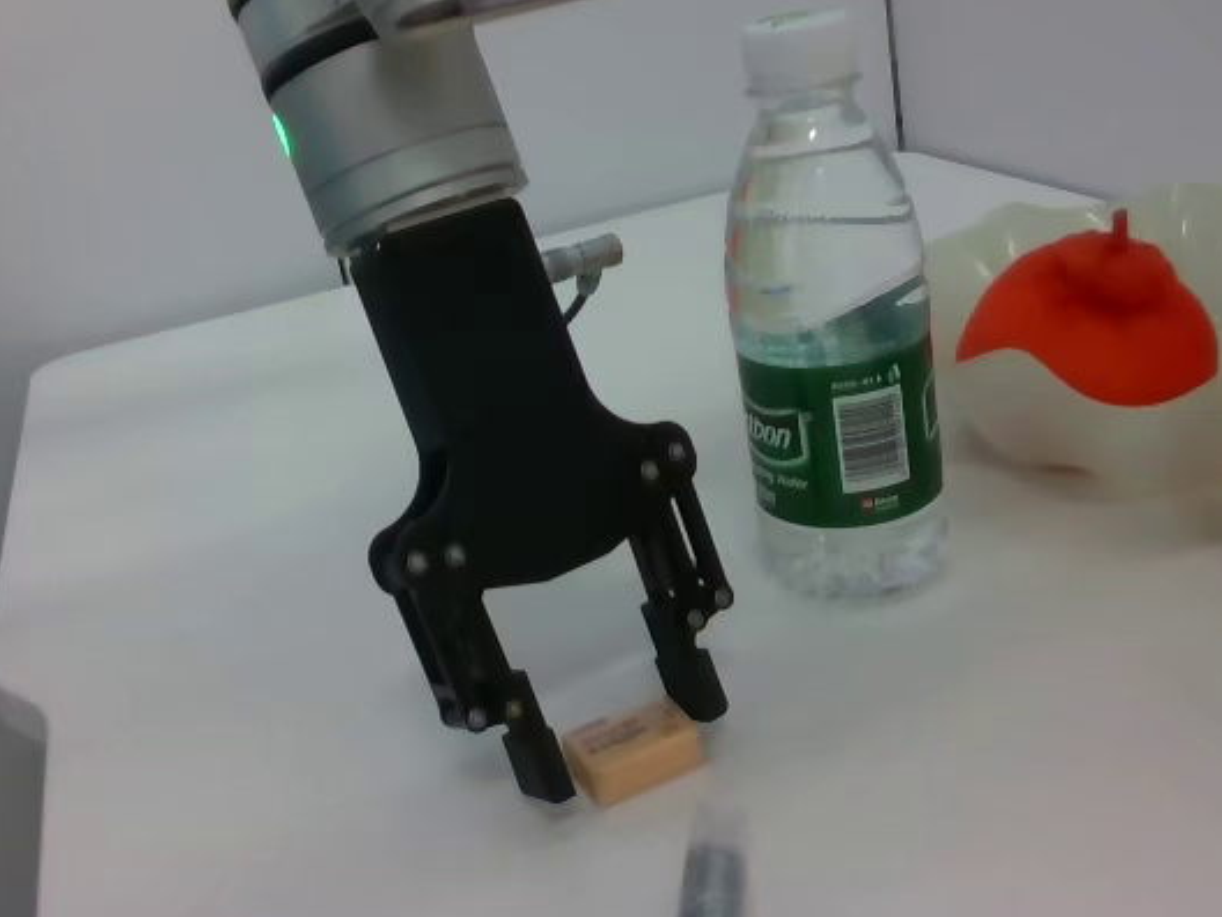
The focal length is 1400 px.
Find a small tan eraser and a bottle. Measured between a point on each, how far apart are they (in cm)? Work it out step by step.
Small tan eraser: pixel (635, 751), depth ≈ 36.7 cm
Bottle: pixel (827, 346), depth ≈ 40.6 cm
Offset in the image plane ≈ 12.1 cm
Depth offset = 40.6 - 36.7 = 3.9 cm
Straight-line distance = sqrt(offset in the image plane^2 + depth offset^2) = sqrt(12.1^2 + 3.9^2) = 12.7 cm
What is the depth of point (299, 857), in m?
0.366
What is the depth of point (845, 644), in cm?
41.6
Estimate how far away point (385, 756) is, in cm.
40.3
